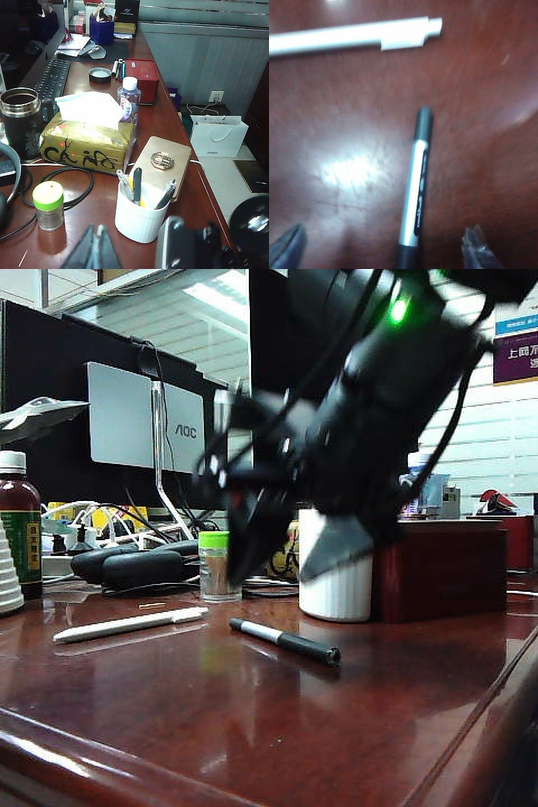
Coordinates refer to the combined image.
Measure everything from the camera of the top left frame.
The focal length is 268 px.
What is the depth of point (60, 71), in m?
0.997
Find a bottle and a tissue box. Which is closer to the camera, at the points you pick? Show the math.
Bottle: at (49, 205), depth ≈ 45.1 cm
Tissue box: at (87, 147), depth ≈ 57.3 cm
Comparison: 45.1 < 57.3
Closer to the camera: bottle
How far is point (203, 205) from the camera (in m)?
0.562
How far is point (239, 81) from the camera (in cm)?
176.1
